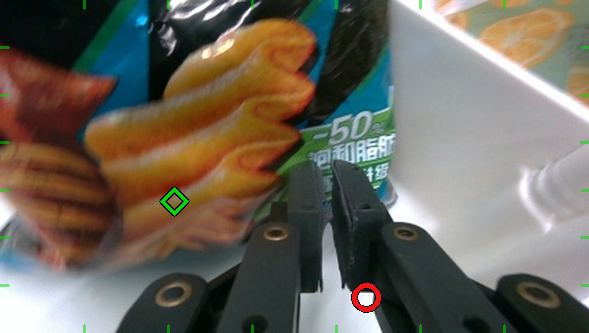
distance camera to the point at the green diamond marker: 10 centimetres
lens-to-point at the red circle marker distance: 13 centimetres
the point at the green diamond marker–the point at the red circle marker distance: 9 centimetres
